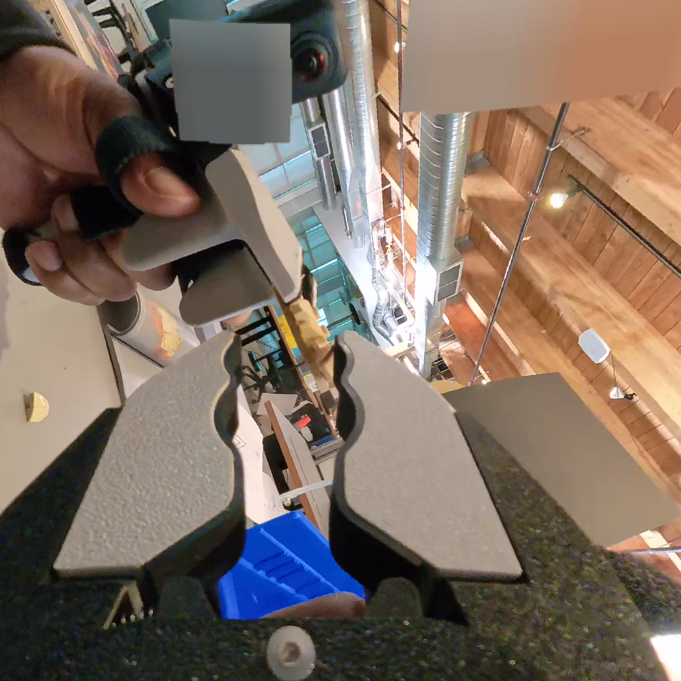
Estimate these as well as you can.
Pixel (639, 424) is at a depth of four thousand two hundred thirty-four millimetres.
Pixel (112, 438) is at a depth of seventy-eight millimetres.
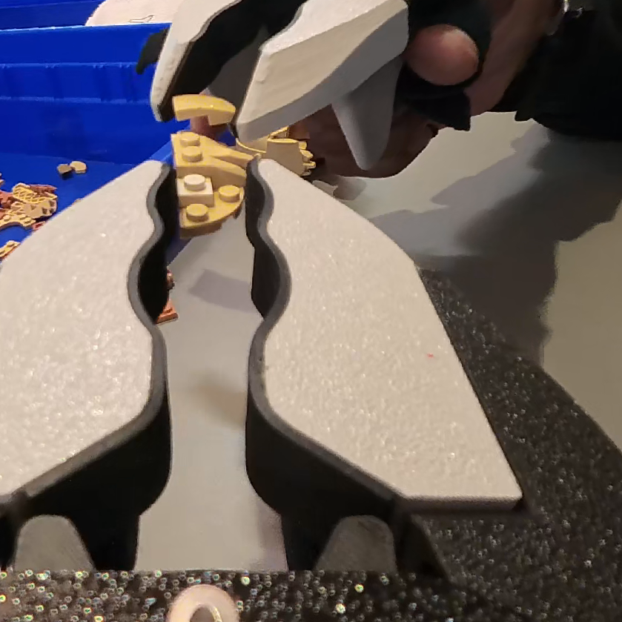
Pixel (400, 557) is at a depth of seventy-one millimetres.
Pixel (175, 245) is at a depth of three hundred forty millimetres.
